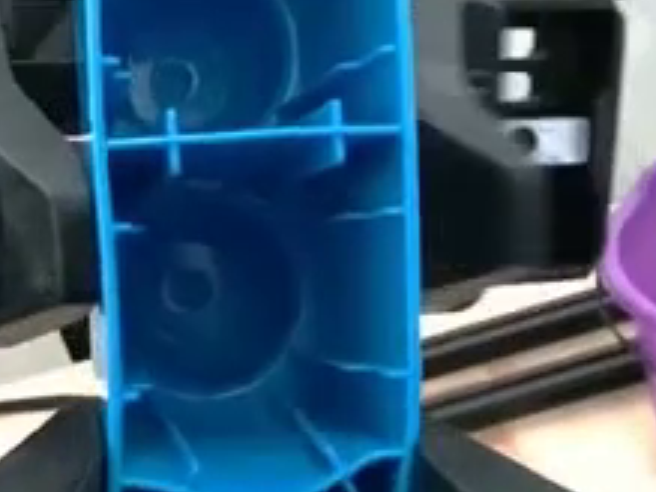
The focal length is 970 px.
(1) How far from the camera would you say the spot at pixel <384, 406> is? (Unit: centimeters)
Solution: about 10.5 centimeters
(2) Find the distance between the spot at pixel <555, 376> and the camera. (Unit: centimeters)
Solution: about 63.7 centimeters
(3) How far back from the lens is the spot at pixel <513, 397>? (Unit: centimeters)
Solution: about 63.0 centimeters
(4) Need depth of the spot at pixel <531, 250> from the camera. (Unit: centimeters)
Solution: about 13.7 centimeters
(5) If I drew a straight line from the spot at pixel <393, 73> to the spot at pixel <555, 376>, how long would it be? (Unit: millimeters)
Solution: about 558 millimeters
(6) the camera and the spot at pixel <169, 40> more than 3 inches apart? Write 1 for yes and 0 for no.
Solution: 1
